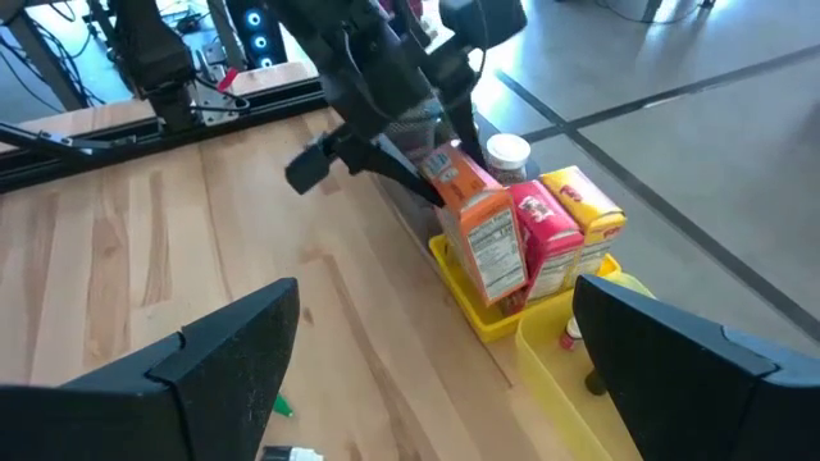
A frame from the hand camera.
If the goal is alignment with the red box @ (549, 240), is the correct sideways move for the gripper right or left?

right

to avoid bumping into the yellow box @ (586, 210), should the gripper go left or right?

left

